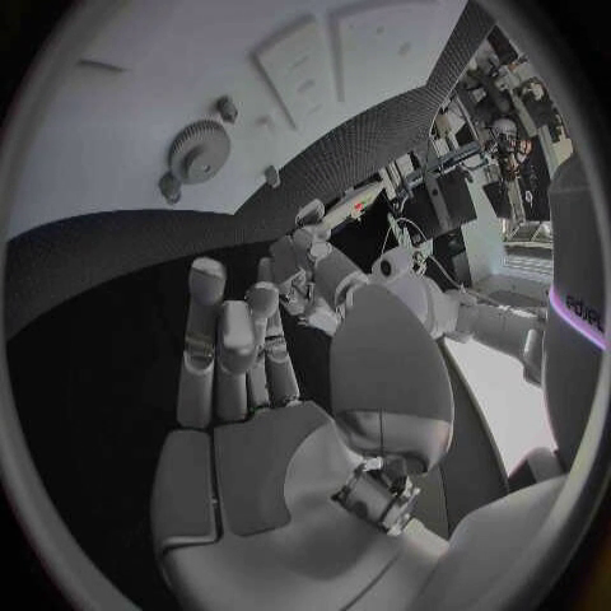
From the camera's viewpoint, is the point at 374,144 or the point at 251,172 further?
the point at 374,144

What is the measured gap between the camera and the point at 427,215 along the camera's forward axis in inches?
35.20

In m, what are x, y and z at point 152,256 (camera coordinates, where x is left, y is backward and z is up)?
(0.244, -0.215, 0.064)

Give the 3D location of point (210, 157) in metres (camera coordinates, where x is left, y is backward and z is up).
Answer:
(0.081, -0.121, 0.107)

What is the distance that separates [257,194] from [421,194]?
3.853 feet

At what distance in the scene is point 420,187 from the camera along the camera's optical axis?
89.8 cm

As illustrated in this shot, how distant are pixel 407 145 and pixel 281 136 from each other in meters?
0.461

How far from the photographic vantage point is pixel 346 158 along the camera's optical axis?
32.7cm

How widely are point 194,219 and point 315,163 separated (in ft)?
0.769

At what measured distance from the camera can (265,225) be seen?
468 mm

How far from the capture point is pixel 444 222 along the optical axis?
0.795 metres

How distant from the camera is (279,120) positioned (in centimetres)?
14.6

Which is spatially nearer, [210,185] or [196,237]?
[210,185]

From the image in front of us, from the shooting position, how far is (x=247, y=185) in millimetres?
232

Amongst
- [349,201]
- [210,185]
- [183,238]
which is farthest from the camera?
[349,201]

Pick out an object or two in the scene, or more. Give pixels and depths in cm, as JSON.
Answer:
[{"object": "gear", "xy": [197, 152], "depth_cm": 10.8}]

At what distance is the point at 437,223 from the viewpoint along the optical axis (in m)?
0.848

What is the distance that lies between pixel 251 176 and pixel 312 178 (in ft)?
0.603
